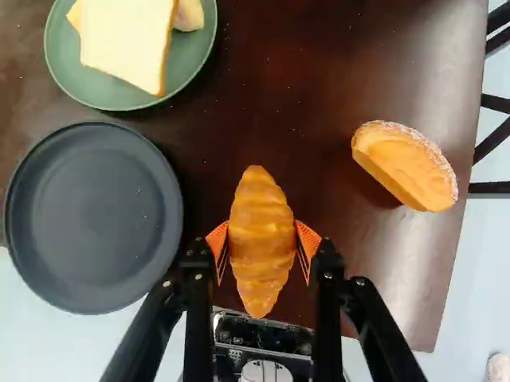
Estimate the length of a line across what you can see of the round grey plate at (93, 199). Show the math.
Physical span ~ 25.4 cm
Edge pixels: (93, 122), (93, 313)
Span in pixels = 313 - 122 = 191 px
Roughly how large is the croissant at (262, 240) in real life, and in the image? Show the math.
Physical span ~ 13.8 cm
Edge pixels: (258, 166), (266, 314)
Span in pixels = sqrt((266 - 258)**2 + (314 - 166)**2) = 148 px
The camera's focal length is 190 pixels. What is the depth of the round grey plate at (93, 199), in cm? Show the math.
Depth = focal length * physical span / span in pixels = 190 * 25.4 / 191 = 25.3 cm
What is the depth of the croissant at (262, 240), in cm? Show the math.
Depth = focal length * physical span / span in pixels = 190 * 13.8 / 148 = 17.7 cm
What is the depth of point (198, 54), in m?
0.26
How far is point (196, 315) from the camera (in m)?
0.10
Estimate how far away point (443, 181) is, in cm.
20.4
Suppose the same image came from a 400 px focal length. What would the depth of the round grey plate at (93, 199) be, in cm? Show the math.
Depth = focal length * physical span / span in pixels = 400 * 25.4 / 191 = 53.2 cm
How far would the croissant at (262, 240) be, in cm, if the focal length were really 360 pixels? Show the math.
Depth = focal length * physical span / span in pixels = 360 * 13.8 / 148 = 33.6 cm
